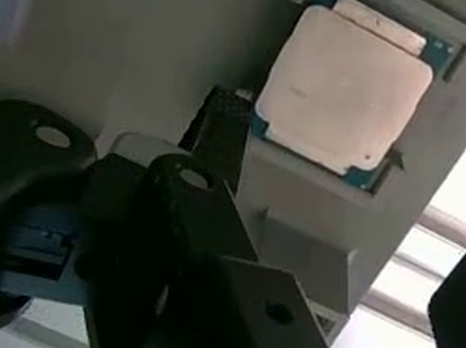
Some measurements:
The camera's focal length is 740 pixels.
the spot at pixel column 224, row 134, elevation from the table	4 inches.
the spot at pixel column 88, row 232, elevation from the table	5 inches.
